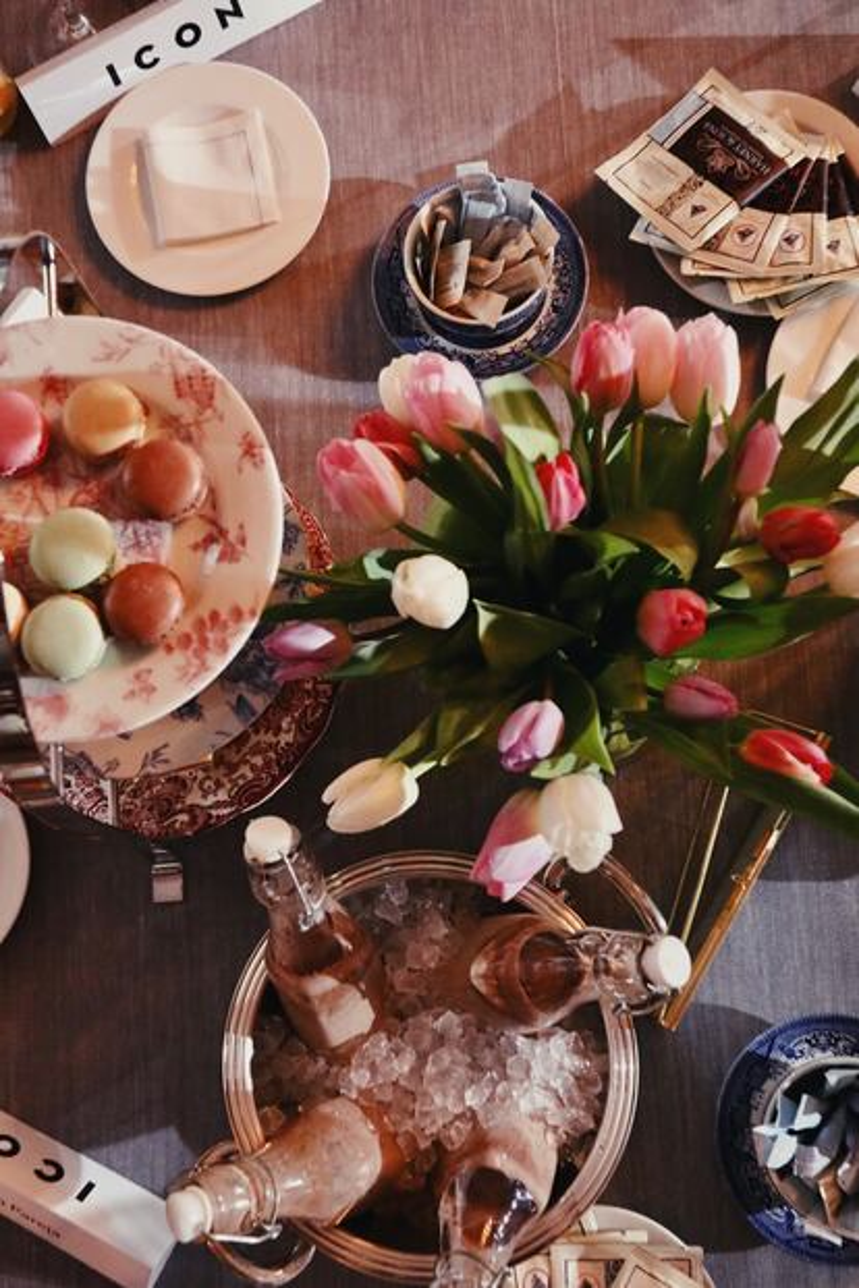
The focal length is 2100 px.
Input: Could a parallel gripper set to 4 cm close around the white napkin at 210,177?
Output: No
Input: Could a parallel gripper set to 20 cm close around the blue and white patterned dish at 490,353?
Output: Yes
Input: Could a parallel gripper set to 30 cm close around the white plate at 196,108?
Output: Yes
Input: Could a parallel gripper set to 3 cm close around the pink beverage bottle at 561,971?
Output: No
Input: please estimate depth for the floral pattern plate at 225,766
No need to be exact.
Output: 1.35 m
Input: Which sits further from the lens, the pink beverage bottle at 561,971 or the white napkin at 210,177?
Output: The white napkin
